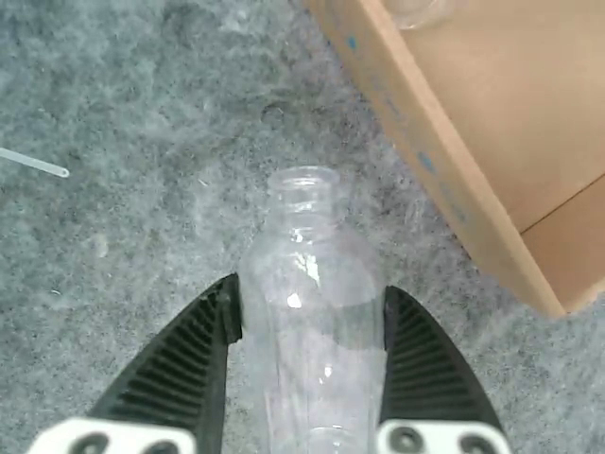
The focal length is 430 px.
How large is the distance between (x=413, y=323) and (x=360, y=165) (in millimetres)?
82

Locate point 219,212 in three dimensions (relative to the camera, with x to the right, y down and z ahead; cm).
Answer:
(-3.7, -0.6, 17.3)

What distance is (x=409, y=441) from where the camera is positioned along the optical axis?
0.076 m

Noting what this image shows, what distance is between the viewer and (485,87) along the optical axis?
17.1 cm

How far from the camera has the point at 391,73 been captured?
0.392 ft

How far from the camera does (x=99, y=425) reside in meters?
0.076

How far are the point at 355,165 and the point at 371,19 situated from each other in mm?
72

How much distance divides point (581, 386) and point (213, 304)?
195 millimetres

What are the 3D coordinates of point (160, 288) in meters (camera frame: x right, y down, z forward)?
(-0.063, 0.025, 0.177)

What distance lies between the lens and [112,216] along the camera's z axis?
16.9cm

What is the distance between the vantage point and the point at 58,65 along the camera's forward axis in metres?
0.156

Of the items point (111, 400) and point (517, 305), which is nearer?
point (111, 400)

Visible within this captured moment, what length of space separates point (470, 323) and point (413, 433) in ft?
0.434

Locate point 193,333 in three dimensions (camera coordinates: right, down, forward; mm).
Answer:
(-29, 26, 103)

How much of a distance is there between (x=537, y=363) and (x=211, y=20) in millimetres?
209

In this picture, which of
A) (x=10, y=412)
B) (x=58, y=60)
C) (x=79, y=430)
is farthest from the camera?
(x=10, y=412)

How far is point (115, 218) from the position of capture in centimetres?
16.9

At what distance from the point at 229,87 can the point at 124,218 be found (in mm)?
66

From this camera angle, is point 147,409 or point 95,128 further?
point 95,128

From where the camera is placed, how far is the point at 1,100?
15.7 centimetres

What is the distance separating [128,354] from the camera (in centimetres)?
18.2

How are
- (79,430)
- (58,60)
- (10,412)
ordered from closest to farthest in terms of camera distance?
1. (79,430)
2. (58,60)
3. (10,412)

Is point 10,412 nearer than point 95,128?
No
